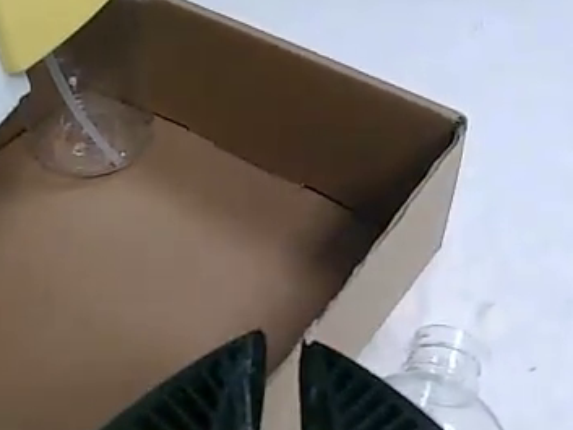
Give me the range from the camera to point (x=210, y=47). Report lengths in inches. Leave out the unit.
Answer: 10.8
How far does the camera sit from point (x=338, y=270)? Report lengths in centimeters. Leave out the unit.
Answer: 25.4
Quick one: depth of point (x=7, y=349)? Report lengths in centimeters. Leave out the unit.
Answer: 24.5
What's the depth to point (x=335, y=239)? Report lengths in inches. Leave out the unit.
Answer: 10.4
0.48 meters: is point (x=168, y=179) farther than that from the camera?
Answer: No.
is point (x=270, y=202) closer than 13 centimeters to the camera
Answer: No.
